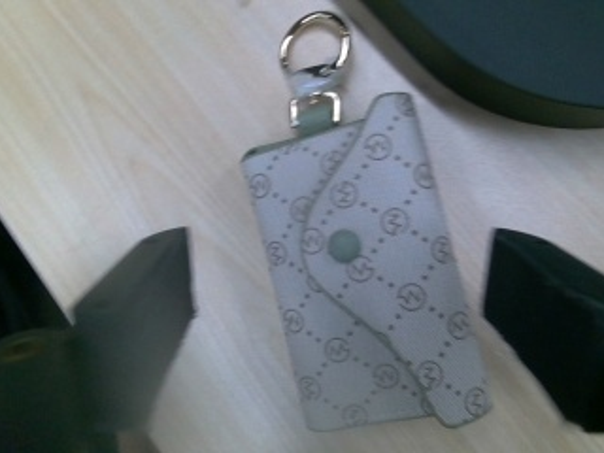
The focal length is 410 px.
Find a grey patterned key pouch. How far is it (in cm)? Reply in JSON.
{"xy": [369, 255], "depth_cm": 13.0}
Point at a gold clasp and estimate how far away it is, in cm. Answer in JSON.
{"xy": [314, 48], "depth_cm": 15.7}
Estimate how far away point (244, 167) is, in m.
0.147
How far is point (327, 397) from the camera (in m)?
0.141
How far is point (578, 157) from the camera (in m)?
0.141
